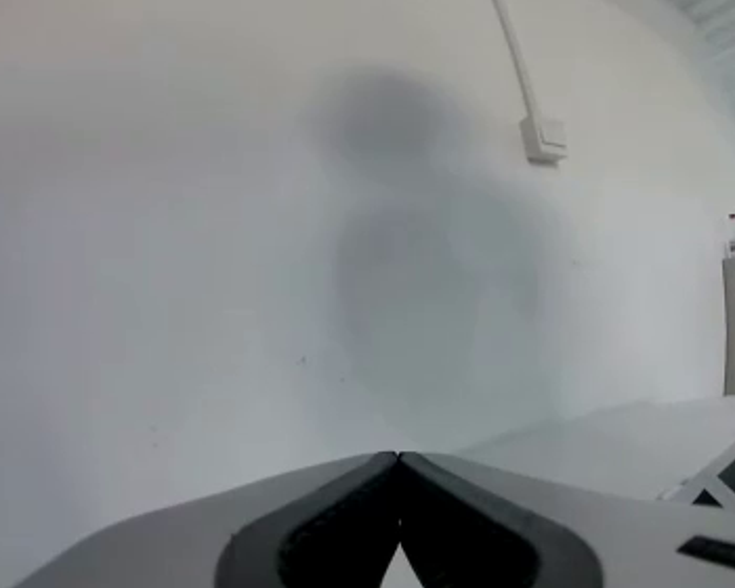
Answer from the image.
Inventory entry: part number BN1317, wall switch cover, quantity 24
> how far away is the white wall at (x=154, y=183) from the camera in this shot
Roughly 41.4 centimeters.
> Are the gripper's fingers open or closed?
Closed, tips touching
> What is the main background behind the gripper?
A plain indoor wall
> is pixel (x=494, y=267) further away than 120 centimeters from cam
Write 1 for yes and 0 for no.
0
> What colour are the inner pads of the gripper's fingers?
Black
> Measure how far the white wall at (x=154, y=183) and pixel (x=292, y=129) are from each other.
Roughly 22.3 centimeters.
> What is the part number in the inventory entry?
BN1317
